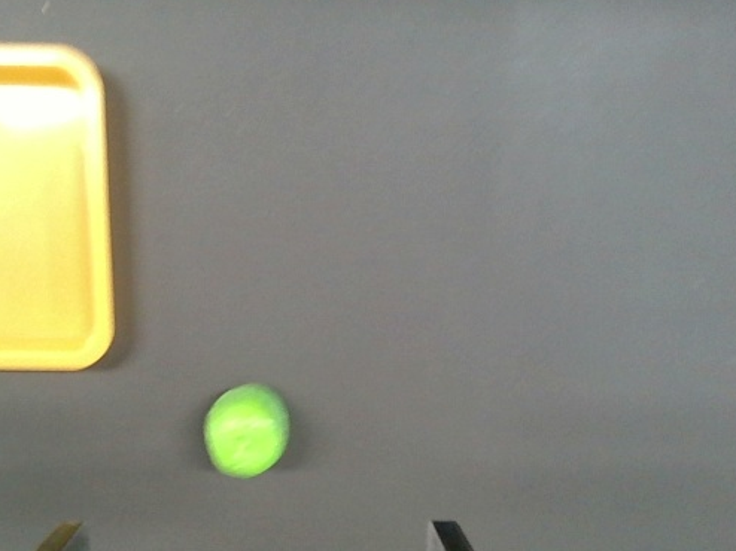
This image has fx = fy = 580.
Ignore everything else; how wide is the apple?
A) 7.5 cm B) 2.7 cm C) 4.5 cm
A
Checking: how far is the apple near (248, 431) from the tray near (100, 203)?
A) 16.1 cm B) 22.7 cm
B
